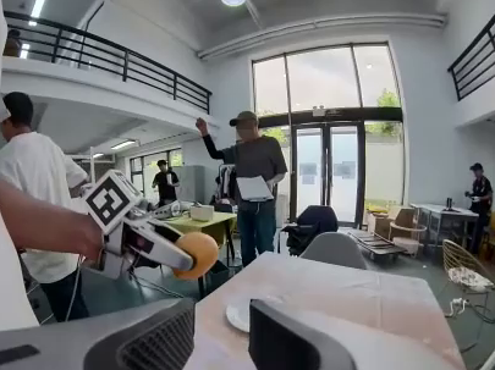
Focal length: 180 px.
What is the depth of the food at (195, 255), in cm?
27.4
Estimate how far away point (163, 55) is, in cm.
339.8
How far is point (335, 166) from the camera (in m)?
3.879
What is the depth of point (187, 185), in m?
5.099
